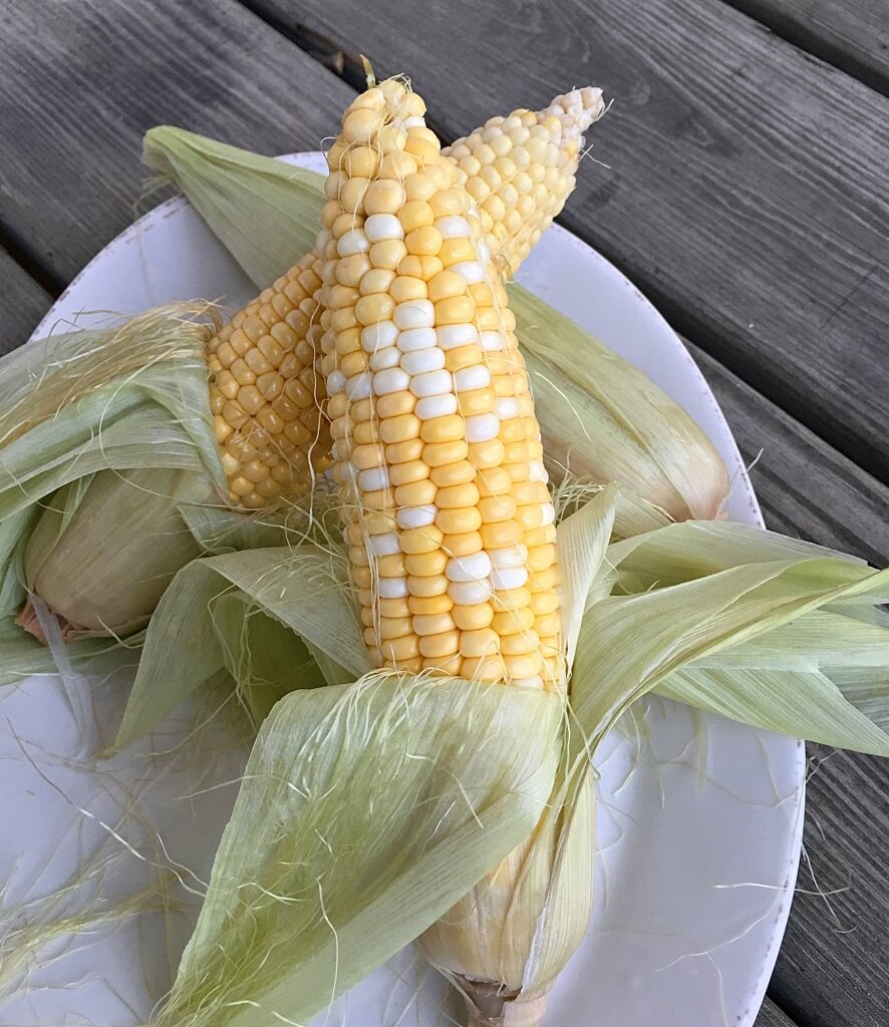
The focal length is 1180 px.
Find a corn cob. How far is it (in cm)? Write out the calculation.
Position in the image: (431, 413)
Edge pixels: (374, 88), (485, 680)
Size in pixels = √((485 − 374)² + (680 − 88)²) = 602 px
Physical size ≈ 12.6 cm
Distance = focal length × physical size / size in pixels = 1180 × 12.6 / 602 = 24.7 cm
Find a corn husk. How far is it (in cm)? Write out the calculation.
Position in the image: (552, 344)
Edge pixels: (150, 134), (724, 487)
Size in pixels = √((724 − 150)² + (487 − 134)²) = 674 px
Physical size ≈ 17.7 cm
Distance = focal length × physical size / size in pixels = 1180 × 17.7 / 674 = 31.0 cm
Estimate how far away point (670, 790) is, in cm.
29.1
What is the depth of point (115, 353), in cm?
29.2
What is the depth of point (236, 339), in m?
0.29
